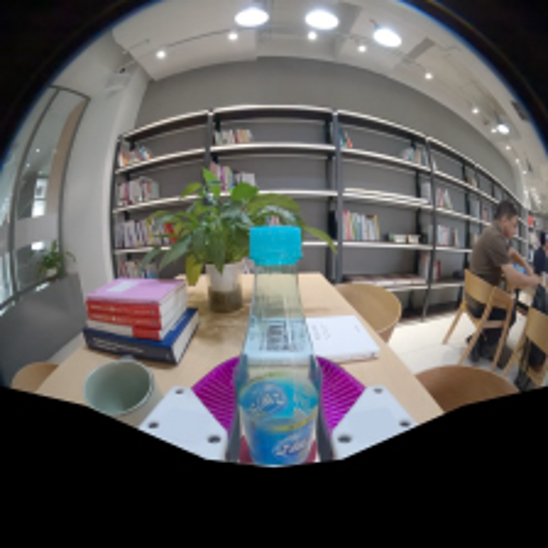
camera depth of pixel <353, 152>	1.55 meters
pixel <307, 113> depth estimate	1.55 meters
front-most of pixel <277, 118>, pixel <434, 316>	pixel <277, 118>
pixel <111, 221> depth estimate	1.61 meters
